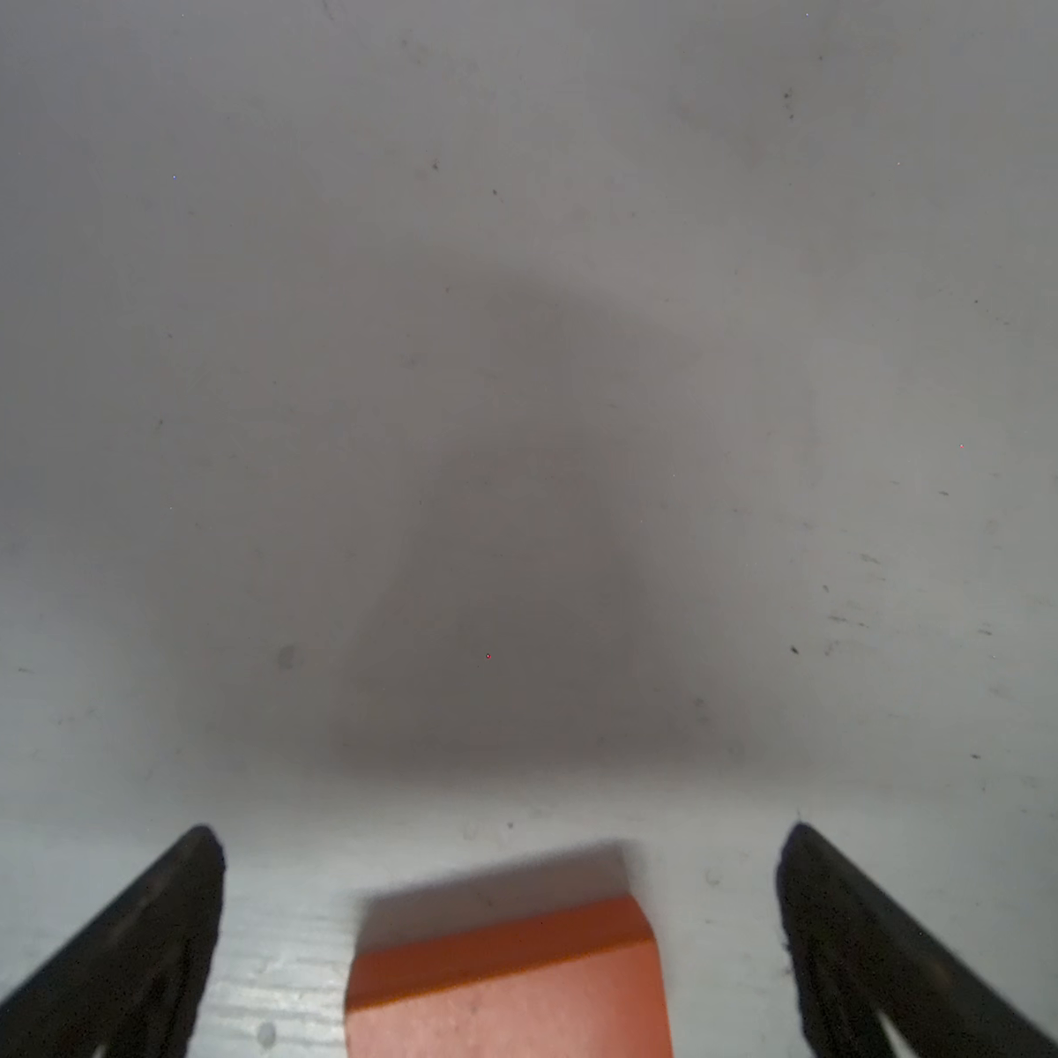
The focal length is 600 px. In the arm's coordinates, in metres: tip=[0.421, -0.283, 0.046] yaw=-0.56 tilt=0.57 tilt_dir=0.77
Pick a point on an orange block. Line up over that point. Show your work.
Orange block: pixel (509, 989)
Going straight down, the gripper lands at: (472, 785)
Gap right in the image ≈ 0.005 m
Gap up in the image ≈ -0.030 m
Image right, in the arm's axes = (cos(yaw), sin(yaw)) = (cos(-0.56), sin(-0.56)) = (0.847, -0.531)
Image up, in the arm's axes = (-sin(yaw), cos(yaw)) = (0.531, 0.847)
Move = gap right * image right + gap up * image up = 0.005 * (0.847, -0.531) + (-0.030) * (0.531, 0.847) = (-0.012, -0.028) m
Target = tip + move = (0.421, -0.283) + (-0.012, -0.028) = (0.409, -0.311) m
Length of the move = sqrt((-0.012)^2 + (-0.028)^2) = 0.030 m
Lined up before the move (within 0.02 m)? 0.030 >= 0.02, so no
